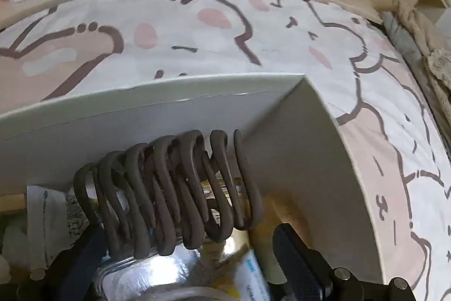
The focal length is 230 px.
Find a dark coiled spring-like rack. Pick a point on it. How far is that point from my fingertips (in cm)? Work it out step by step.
Where the fingertips would meet: pixel (193, 227), depth: about 12.9 cm
Dark coiled spring-like rack: pixel (158, 176), depth: about 11.2 cm
Forward = object depth - fingertip depth = 11.2 - 12.9 = -1.7 cm
Right of the fingertips: about -1.7 cm
Down from the fingertips: about -3.0 cm
Straight-line distance = sqrt(forward^2 + right^2 + down^2) = sqrt((-1.7)^2 + (-1.7)^2 + (-3.0)^2) = 3.8 cm
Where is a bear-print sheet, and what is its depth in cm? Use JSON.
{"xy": [129, 37], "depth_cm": 22.5}
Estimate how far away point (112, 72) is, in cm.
20.7
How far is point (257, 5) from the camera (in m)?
0.29
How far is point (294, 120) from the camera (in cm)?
11.9
